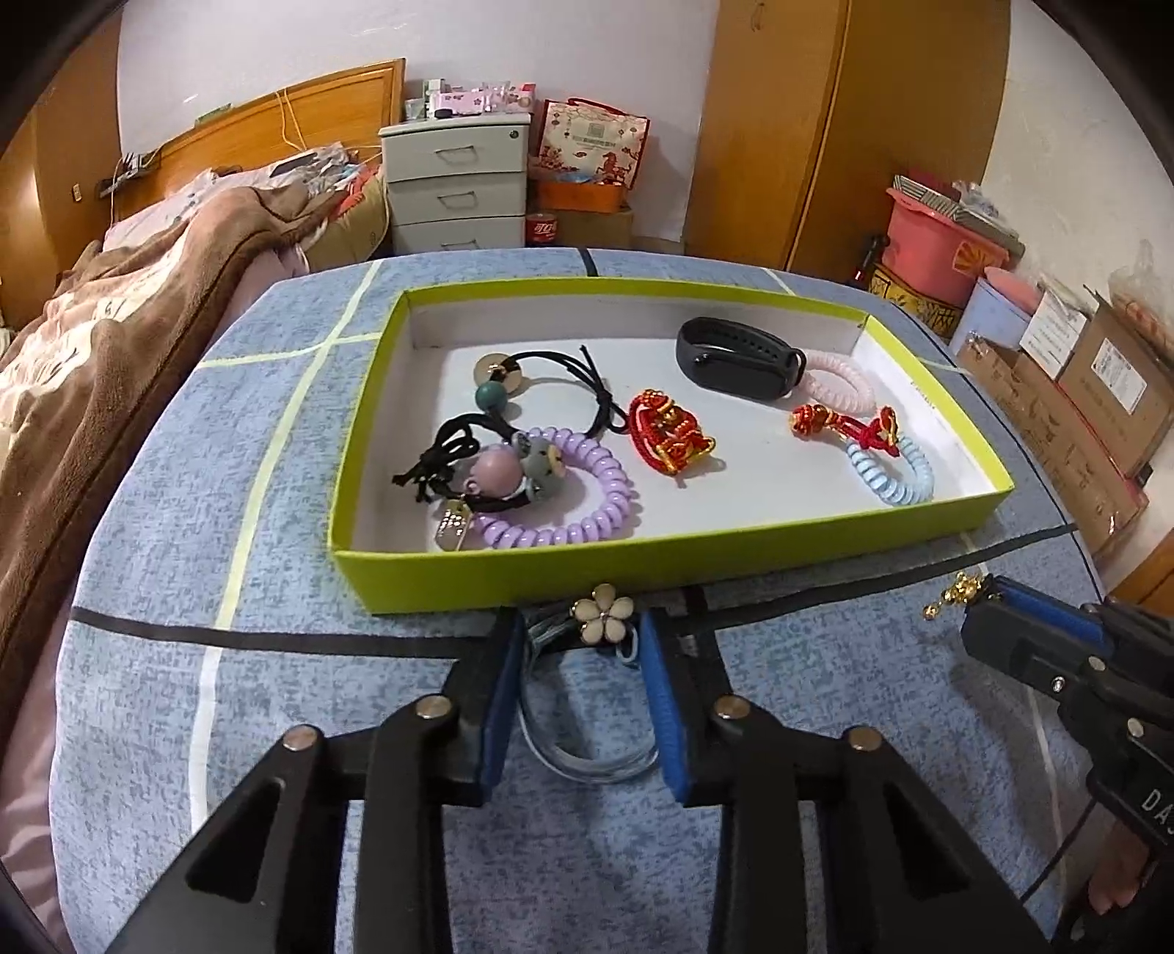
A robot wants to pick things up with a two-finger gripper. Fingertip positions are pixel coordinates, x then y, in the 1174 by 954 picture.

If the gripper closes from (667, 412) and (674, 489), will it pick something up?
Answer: Yes

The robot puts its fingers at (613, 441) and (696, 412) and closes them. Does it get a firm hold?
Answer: Yes

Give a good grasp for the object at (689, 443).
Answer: [[598, 418], [738, 462]]

